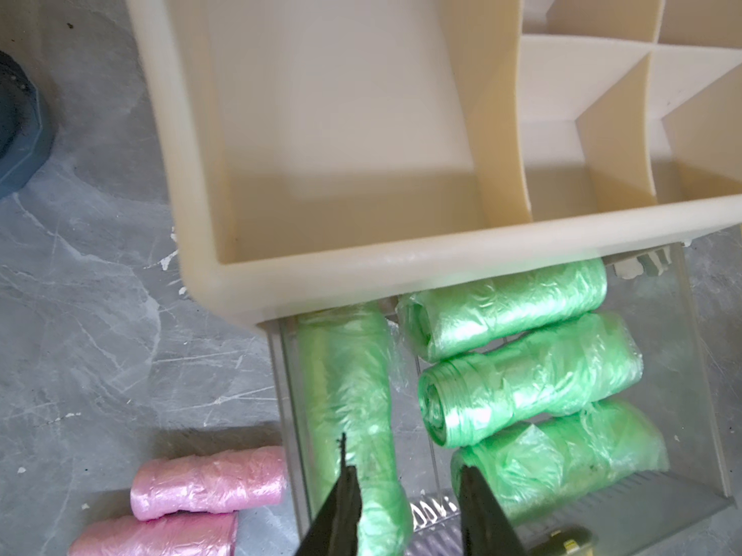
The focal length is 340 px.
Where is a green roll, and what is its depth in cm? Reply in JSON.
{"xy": [451, 319], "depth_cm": 14.9}
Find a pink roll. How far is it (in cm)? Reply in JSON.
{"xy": [125, 550], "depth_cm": 23.0}
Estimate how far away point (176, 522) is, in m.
0.25
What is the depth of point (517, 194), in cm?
10.5
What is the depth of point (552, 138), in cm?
13.7
